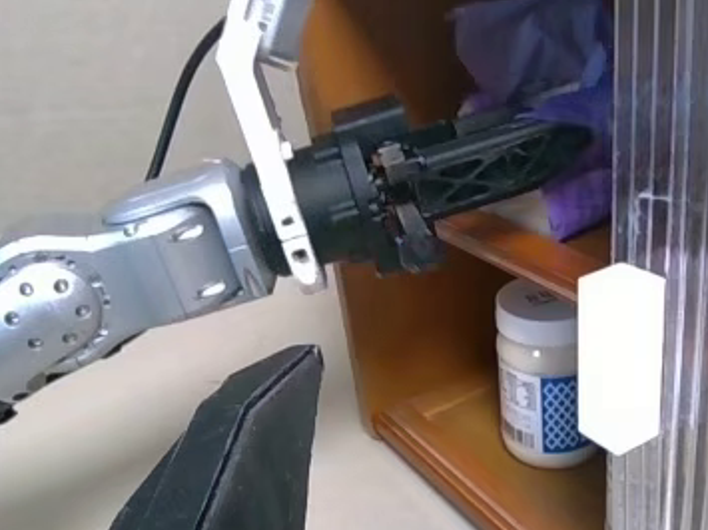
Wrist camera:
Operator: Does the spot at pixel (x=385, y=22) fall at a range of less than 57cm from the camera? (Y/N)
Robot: Y
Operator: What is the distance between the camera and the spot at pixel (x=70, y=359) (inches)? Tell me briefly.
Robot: Looking through the camera, the spot at pixel (x=70, y=359) is about 11.2in away.
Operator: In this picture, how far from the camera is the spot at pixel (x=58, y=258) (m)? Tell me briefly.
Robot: From the viewpoint of this photo, the spot at pixel (x=58, y=258) is 0.270m away.
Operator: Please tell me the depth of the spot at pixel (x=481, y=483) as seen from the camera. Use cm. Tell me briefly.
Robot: From the lens, the spot at pixel (x=481, y=483) is about 37.1cm away.
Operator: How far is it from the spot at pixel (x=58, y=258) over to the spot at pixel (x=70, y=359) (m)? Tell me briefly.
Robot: The distance of the spot at pixel (x=58, y=258) from the spot at pixel (x=70, y=359) is about 0.038m.
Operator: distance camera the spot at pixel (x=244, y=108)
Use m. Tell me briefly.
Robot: The spot at pixel (x=244, y=108) sits 0.271m from the camera.
